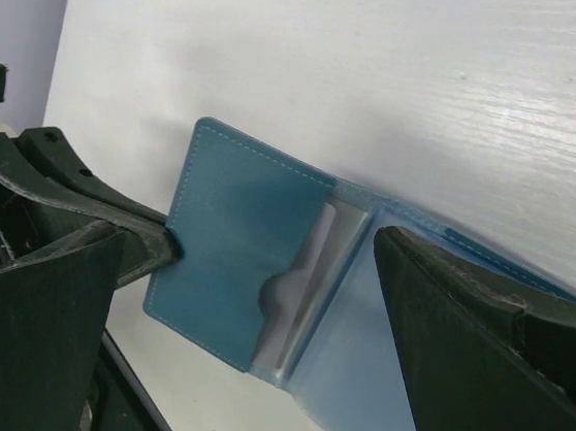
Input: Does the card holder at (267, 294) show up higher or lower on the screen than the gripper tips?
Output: In the picture, the card holder at (267, 294) appears lower than the gripper tips.
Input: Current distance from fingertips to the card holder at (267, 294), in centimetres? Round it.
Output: Estimated at 5 cm.
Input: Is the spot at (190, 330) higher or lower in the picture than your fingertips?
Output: In the picture, the spot at (190, 330) appears lower than the fingertips.
